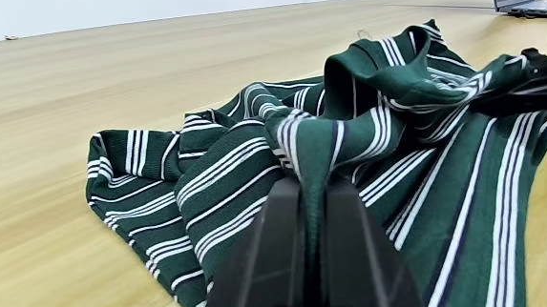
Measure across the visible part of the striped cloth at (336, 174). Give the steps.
Physical span ≈ 23.3 cm
Endpoints: (91, 139), (527, 202)
Apparent span = √((527 − 91)² + (202 − 139)²) = 441 px
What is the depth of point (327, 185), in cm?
8.3
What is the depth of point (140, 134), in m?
0.176
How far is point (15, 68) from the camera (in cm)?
37.9
